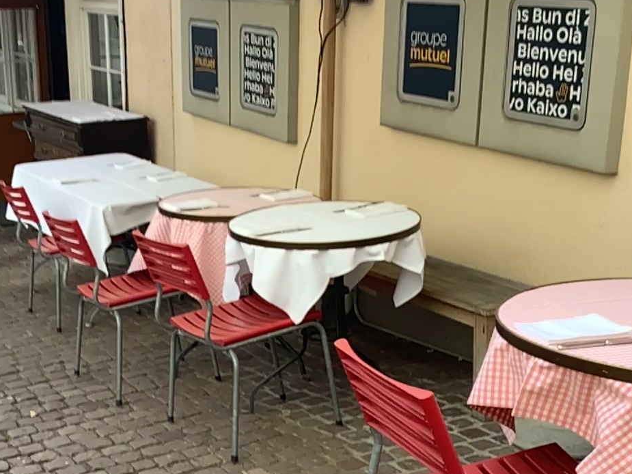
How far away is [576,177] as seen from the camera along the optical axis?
13.2 ft

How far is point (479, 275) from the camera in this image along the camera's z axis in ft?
15.3

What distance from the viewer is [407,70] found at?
4.90 metres

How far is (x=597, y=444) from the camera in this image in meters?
2.05

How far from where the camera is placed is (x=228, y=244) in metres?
3.93

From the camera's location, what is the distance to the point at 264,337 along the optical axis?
12.6ft

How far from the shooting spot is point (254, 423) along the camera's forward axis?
4008 millimetres

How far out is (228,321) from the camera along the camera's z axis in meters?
3.87
